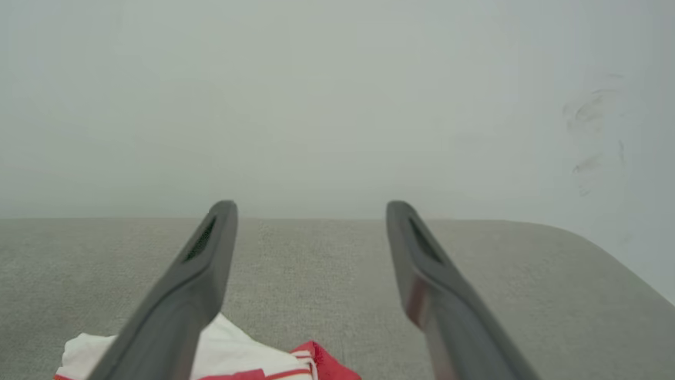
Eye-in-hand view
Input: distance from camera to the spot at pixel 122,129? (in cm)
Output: Estimated at 59.7 cm.
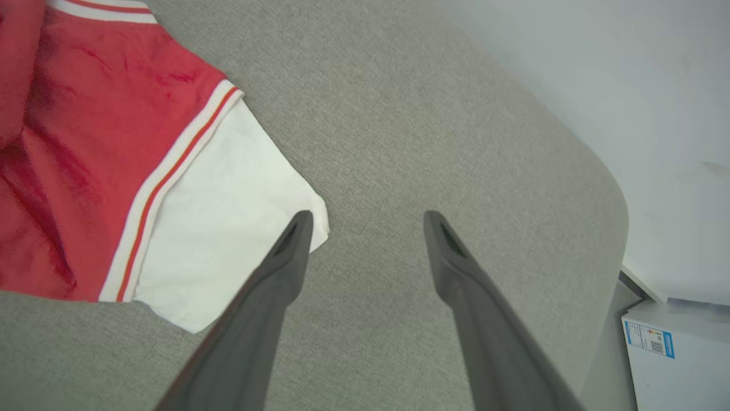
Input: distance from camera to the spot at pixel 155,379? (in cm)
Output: Estimated at 18.5 cm.
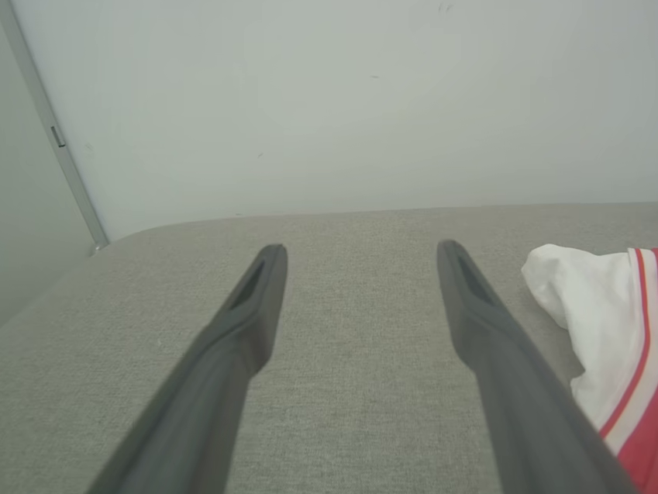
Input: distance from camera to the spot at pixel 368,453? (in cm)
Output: Estimated at 22.0 cm.
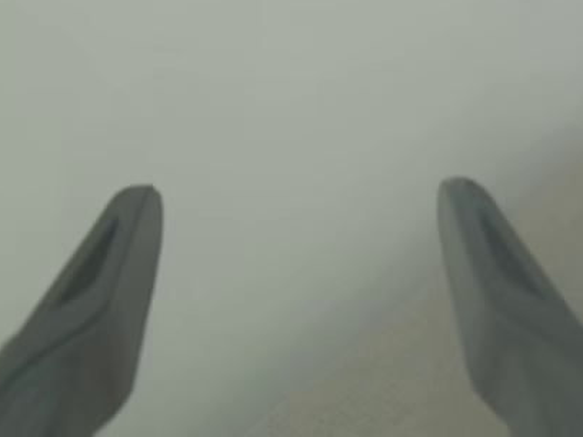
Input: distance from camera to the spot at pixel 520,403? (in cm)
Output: Estimated at 7.7 cm.
